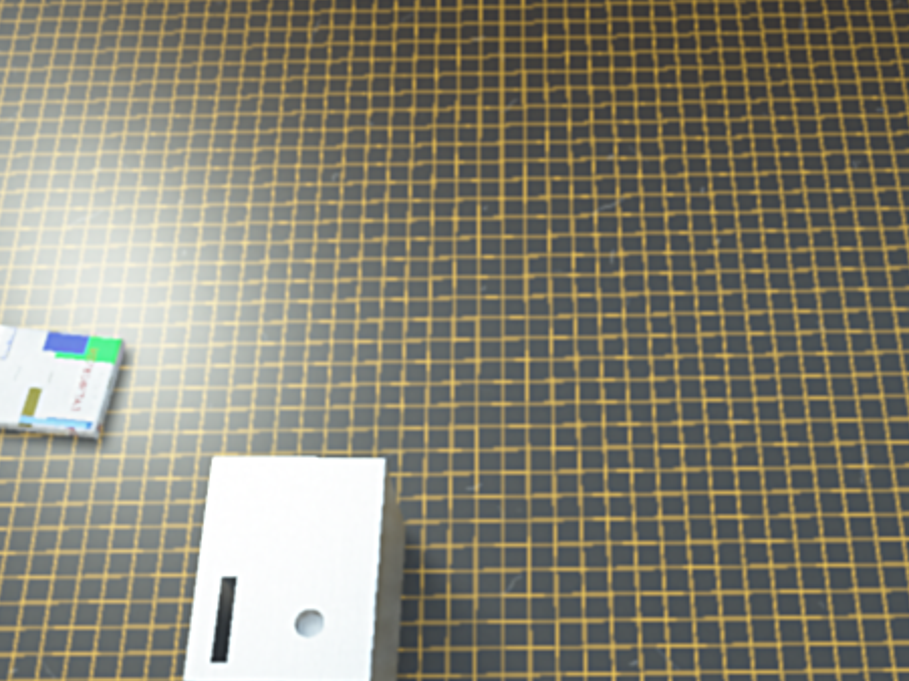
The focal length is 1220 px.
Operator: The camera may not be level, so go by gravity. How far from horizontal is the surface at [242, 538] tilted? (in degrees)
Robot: 0
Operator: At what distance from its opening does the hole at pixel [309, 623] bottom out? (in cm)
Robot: 0.6
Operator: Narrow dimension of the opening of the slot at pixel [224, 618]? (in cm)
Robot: 0.6
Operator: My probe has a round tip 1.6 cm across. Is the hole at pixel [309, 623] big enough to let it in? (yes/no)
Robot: no
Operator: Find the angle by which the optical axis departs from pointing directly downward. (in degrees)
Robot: 31
